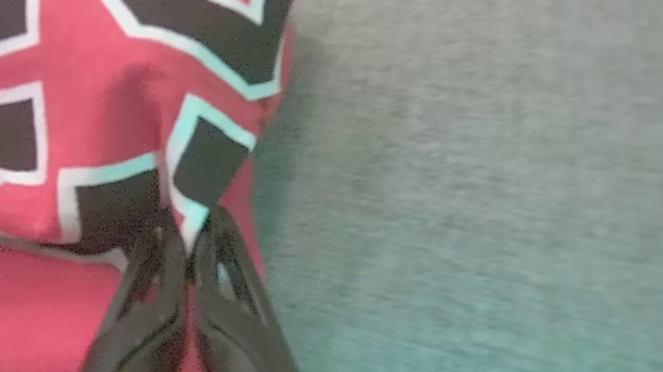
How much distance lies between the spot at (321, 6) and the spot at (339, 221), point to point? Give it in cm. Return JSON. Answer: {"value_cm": 5.9}
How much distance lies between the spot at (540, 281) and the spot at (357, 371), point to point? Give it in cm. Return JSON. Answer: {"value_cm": 3.5}
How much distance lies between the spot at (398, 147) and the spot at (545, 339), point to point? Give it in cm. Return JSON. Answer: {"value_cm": 4.4}
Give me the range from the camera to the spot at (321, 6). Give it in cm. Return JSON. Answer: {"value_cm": 15.1}
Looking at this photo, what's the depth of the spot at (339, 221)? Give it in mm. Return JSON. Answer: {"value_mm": 122}
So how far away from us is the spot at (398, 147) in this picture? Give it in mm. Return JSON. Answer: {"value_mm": 129}
